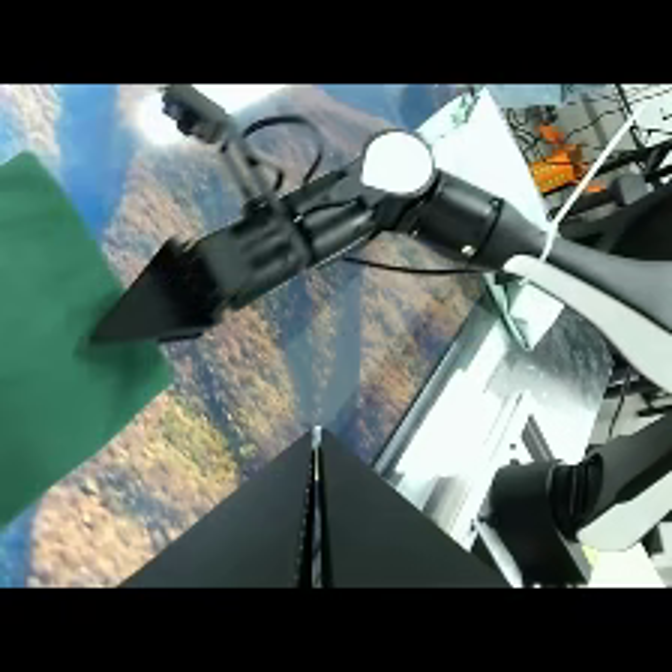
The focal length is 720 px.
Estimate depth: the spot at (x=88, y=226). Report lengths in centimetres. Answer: 51.7 cm
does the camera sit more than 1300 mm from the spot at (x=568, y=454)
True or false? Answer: false
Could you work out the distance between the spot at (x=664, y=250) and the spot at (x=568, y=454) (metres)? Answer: 0.884 m
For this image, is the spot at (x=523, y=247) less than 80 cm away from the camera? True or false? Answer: true
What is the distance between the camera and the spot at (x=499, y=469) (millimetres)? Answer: 834 mm
